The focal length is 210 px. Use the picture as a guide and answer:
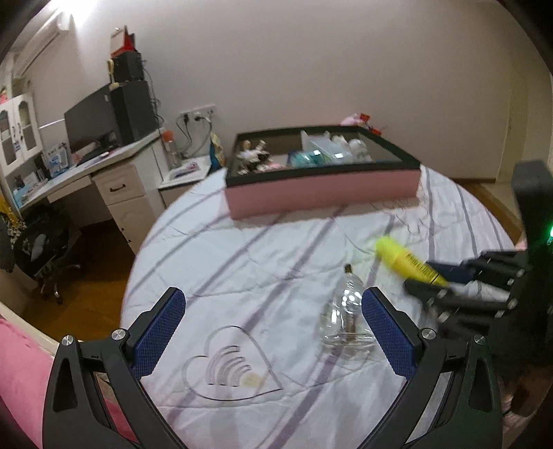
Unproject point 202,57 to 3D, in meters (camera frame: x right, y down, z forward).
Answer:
(-0.424, -1.054, 0.951)

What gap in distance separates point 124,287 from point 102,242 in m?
0.75

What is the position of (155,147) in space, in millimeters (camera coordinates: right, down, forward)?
(-685, -474, 1066)

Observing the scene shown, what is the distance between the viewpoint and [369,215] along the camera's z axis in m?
0.25

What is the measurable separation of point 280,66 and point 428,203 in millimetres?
1267

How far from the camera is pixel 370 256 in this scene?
19.5 cm

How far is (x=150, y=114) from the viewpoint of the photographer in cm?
102.7

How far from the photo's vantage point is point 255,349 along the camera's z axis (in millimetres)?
134

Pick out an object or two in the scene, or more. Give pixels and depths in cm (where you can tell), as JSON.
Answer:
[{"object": "white desk", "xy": [114, 172], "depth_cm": 82.4}, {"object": "dark monitor", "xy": [92, 124]}, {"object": "small clear glass bottle", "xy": [347, 317]}, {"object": "striped white tablecloth", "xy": [242, 262], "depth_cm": 20.5}]

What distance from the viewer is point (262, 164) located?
32.9 centimetres

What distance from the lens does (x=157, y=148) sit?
107.9cm

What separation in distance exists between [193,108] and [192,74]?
235 millimetres

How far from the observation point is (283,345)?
136 millimetres

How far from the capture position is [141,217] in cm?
101.2

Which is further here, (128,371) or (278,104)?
(278,104)

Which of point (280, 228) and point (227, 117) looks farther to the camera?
point (227, 117)

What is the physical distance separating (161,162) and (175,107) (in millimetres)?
390
